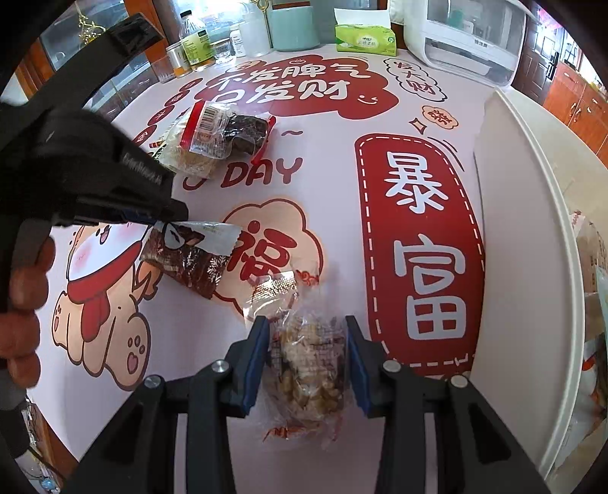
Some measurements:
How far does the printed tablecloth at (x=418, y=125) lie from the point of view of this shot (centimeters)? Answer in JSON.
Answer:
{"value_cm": 19.8}
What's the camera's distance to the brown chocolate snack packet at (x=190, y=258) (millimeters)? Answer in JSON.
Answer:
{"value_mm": 141}
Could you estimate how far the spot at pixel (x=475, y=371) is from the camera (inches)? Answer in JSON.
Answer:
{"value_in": 3.7}
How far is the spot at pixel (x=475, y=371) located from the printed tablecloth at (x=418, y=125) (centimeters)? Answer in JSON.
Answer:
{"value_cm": 23.5}
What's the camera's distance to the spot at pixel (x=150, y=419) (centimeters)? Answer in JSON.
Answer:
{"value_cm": 4.5}
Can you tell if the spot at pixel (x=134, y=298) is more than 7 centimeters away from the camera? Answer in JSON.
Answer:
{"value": true}
